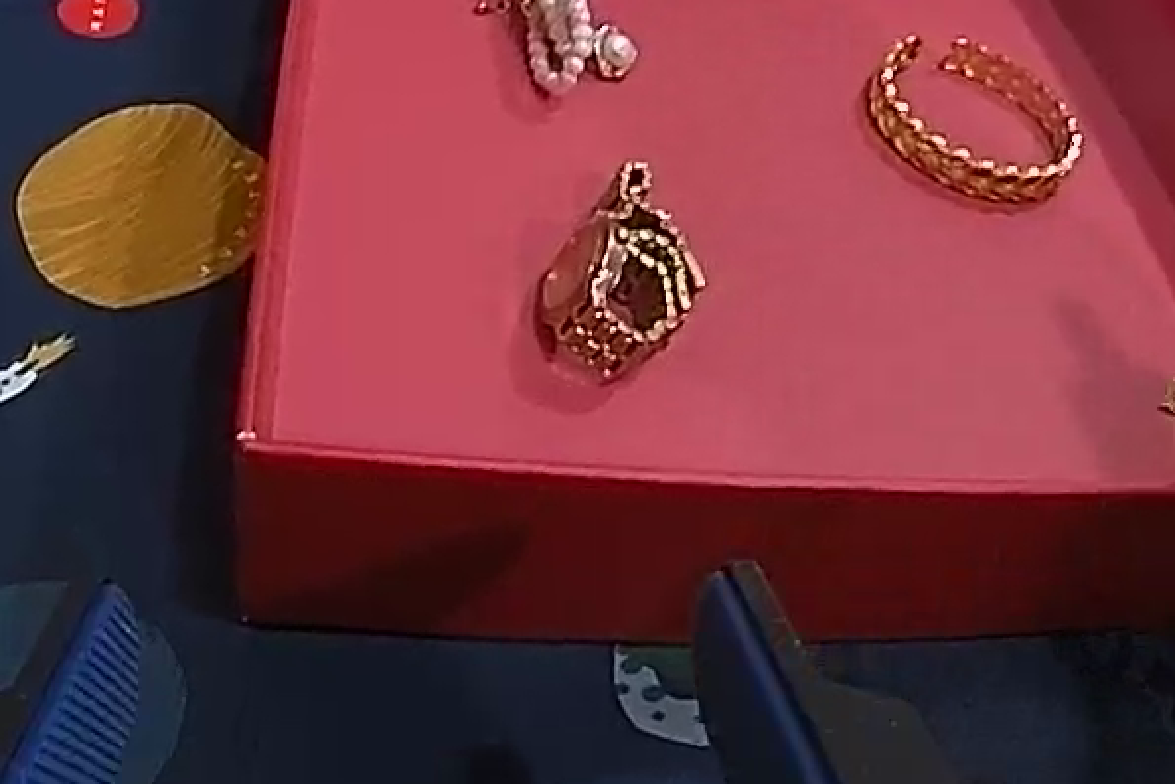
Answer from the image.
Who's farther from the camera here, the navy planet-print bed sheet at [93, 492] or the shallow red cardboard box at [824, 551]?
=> navy planet-print bed sheet
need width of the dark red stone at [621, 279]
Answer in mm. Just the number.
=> 27
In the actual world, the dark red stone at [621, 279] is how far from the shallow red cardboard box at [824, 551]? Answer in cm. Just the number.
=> 7.8
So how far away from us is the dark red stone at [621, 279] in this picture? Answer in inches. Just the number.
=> 8.9
